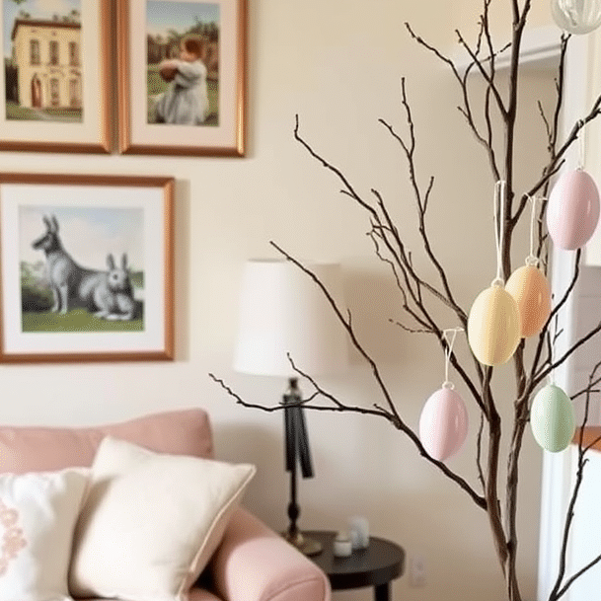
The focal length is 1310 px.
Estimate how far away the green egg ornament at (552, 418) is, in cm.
134.6
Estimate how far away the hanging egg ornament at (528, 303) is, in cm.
134.0
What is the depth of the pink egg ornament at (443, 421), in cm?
136.5
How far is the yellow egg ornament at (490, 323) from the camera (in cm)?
129.7
